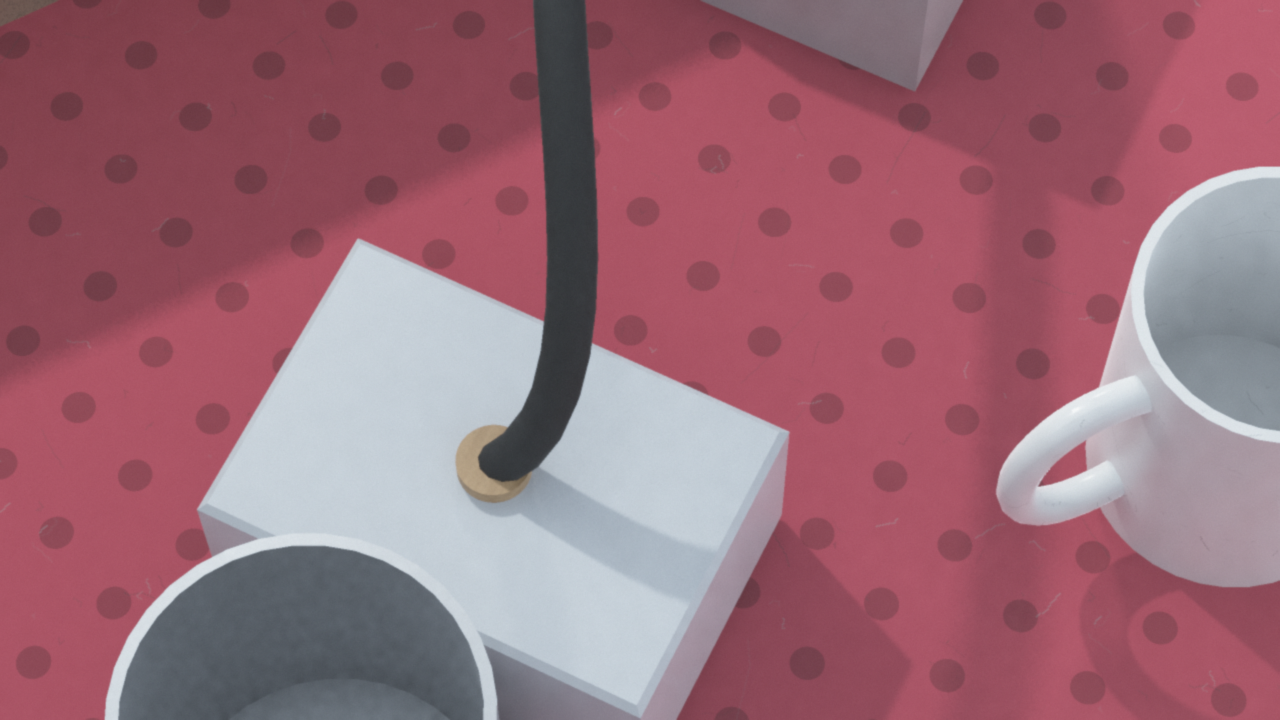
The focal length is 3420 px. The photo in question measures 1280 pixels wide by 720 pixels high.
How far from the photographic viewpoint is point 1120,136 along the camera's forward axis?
37.87 inches

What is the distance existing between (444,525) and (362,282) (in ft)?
0.233

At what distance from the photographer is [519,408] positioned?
86.2cm

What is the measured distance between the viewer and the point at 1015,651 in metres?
0.898

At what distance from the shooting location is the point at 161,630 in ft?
2.644

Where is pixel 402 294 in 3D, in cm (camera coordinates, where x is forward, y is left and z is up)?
(87.6, 6.1, 1.7)

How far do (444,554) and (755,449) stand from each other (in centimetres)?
8.2

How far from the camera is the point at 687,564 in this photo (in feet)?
2.771

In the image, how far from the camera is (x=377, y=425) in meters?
0.860

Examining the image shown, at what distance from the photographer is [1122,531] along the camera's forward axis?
908mm

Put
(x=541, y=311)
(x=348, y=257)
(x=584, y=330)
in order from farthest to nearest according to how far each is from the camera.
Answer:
(x=541, y=311)
(x=348, y=257)
(x=584, y=330)

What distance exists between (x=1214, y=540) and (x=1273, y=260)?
0.246 ft

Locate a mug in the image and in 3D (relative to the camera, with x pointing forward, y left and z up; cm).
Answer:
[1160,435], at (84.7, -12.9, -1.9)

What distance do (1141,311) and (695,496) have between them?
119 millimetres

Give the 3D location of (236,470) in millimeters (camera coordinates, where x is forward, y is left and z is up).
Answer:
(855, 101, -28)

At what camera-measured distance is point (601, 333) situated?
36.88 inches

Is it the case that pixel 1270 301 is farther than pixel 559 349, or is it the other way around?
pixel 1270 301

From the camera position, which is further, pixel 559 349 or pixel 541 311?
pixel 541 311
